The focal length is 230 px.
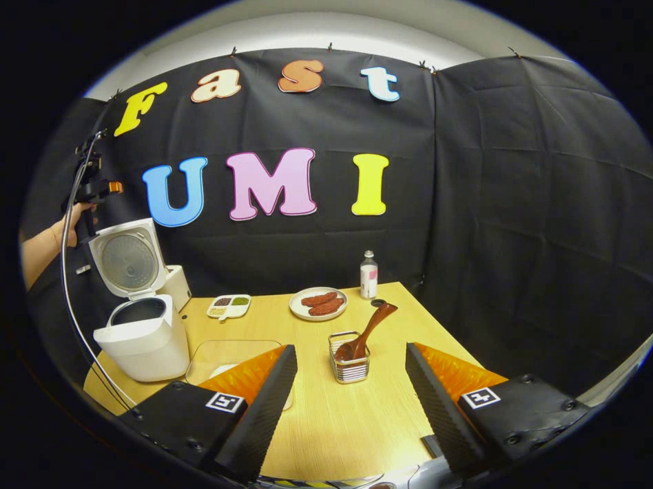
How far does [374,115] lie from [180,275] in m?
1.125

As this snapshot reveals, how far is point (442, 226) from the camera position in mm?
960

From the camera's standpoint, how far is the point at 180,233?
0.803 meters

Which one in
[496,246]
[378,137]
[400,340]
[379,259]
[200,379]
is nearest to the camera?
[200,379]

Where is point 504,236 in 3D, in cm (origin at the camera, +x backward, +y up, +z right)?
(-65.2, 4.3, 68.4)

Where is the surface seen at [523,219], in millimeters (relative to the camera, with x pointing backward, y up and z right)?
(-565, 115, 712)

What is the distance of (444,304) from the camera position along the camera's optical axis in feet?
3.113

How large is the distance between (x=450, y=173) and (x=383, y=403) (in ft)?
3.428

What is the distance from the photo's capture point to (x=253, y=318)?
676 mm

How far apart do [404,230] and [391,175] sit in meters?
0.305

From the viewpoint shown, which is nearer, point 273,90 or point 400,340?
point 400,340

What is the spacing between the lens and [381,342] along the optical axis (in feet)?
1.699

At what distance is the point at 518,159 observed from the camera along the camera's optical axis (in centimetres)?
53.7

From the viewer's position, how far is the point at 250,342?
523mm

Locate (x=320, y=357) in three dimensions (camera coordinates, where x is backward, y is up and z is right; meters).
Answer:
(-0.481, -0.317, -0.021)

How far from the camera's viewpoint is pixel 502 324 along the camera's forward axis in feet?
2.077

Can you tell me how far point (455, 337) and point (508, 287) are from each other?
1.341 ft

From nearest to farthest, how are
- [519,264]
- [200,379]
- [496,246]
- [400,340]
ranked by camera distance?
[200,379] < [400,340] < [519,264] < [496,246]

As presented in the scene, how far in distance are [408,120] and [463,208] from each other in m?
0.552

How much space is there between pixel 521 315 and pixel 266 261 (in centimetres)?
108.2

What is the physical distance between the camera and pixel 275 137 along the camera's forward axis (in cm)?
78.0

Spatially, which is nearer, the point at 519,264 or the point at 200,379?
the point at 200,379

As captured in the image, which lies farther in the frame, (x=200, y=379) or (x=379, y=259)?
(x=379, y=259)
